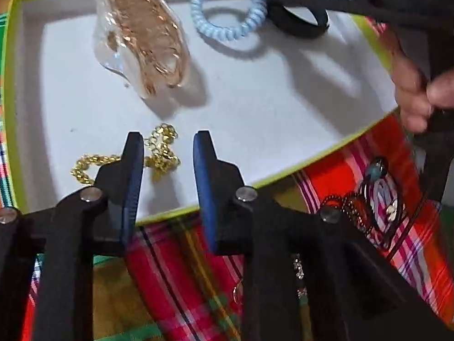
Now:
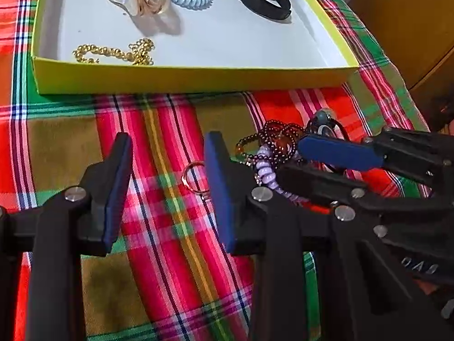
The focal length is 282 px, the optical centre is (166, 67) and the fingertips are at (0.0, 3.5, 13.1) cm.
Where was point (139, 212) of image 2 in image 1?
[191, 338]
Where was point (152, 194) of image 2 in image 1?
[204, 321]
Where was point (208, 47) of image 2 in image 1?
[246, 121]
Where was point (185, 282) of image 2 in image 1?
out of view
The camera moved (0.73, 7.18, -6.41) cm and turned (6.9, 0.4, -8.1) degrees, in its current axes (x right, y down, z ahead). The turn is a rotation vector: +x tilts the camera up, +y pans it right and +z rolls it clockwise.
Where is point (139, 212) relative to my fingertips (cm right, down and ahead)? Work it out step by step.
Match in image 1: (191, 338)
Lens distortion: too large to triangulate
Depth by eye: about 13.9 cm
Right of the camera: about -1.5 cm
Down from the camera: about 7.9 cm
From the fingertips = (right, down, depth) - fingertips = (-1.5, 7.9, 13.9) - (0.0, 3.5, 13.1) = (-1.5, 4.4, 0.8) cm
Between the fingers? no
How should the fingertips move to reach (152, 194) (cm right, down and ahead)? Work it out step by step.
Match in image 1: (204, 321)
Lens distortion: too large to triangulate
Depth by eye: about 14.8 cm
Right of the camera: about -0.8 cm
Down from the camera: about 7.2 cm
From the fingertips = (right, down, depth) - fingertips = (-0.8, 7.2, 14.8) - (0.0, 3.5, 13.1) = (-0.8, 3.7, 1.7) cm
Between the fingers? no
